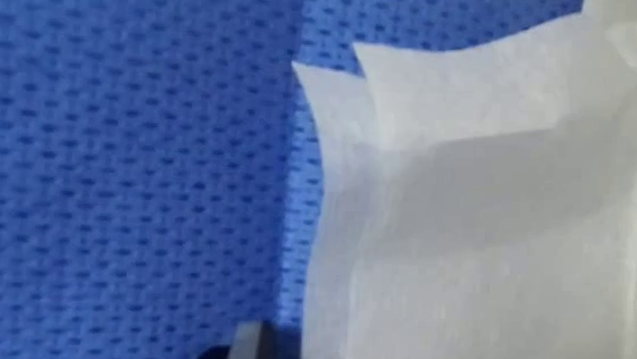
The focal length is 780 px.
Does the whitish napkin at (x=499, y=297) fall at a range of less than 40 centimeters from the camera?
Yep.
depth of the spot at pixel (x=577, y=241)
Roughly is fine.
Approximately 19 centimeters.
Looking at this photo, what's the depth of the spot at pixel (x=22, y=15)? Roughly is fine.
I'd estimate 14 centimeters.
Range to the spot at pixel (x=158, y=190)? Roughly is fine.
Its depth is about 16 centimeters.
